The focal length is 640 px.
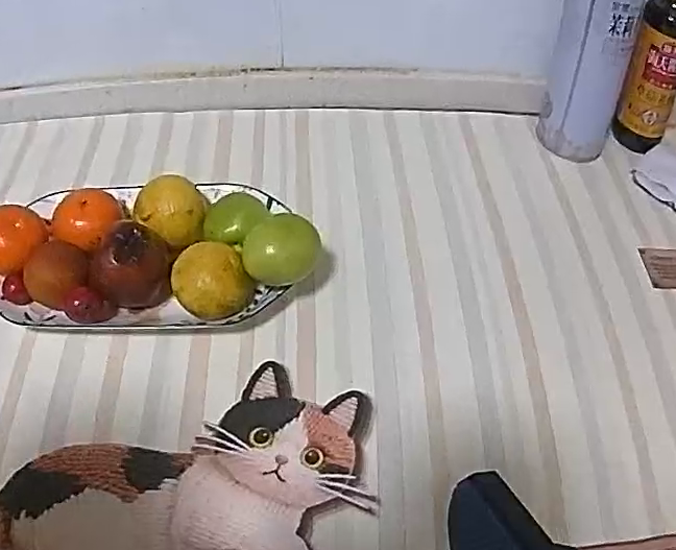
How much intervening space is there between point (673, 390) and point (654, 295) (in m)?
0.099

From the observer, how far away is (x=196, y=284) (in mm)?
459

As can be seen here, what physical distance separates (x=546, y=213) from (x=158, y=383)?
394 millimetres

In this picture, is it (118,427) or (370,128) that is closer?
(118,427)

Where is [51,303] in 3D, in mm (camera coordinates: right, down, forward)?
(-220, 22, 463)

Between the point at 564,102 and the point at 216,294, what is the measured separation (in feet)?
1.361

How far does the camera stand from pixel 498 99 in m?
0.699

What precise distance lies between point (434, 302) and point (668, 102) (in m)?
0.375

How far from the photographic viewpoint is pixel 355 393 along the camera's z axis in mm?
470

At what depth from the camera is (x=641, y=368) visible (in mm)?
497

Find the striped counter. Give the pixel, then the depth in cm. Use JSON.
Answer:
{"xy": [505, 315], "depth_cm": 52.4}

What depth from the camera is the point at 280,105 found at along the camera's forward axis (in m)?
0.690

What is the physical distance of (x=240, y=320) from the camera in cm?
49.0

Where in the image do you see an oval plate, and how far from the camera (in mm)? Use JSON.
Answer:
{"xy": [245, 315], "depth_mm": 480}

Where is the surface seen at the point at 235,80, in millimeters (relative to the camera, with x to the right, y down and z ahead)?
(-104, -208, 662)

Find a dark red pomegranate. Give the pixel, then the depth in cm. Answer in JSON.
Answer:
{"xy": [129, 264], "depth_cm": 45.3}

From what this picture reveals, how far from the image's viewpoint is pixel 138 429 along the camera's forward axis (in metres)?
0.437

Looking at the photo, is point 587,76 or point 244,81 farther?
point 244,81

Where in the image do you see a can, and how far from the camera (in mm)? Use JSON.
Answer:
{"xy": [589, 44], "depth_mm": 565}

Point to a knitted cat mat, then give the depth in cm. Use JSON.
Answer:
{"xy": [180, 504], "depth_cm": 40.3}

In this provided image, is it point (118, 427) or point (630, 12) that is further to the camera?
point (630, 12)

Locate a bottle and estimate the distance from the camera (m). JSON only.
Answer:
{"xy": [657, 49], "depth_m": 0.589}

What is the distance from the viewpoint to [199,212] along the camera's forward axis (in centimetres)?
51.5
